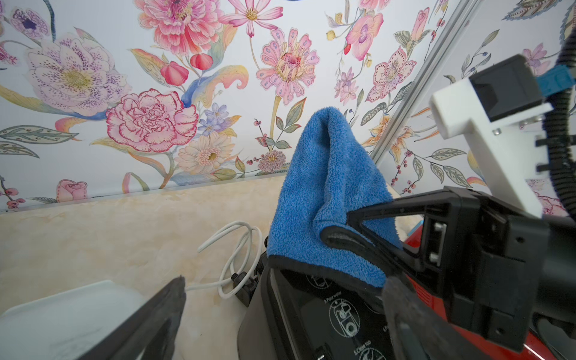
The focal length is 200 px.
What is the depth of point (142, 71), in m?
0.343
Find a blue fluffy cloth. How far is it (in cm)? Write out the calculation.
Position in the image: (334, 183)
Endpoints: (283, 183), (381, 202)
Span in the image = √((381 - 283)² + (202 - 183)²) = 100 px
True span ≈ 8.2 cm
Depth = focal length · true span / span in the image = 200 · 8.2 / 100 = 16.4 cm
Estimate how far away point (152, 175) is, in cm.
46.7
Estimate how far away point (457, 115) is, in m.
0.127
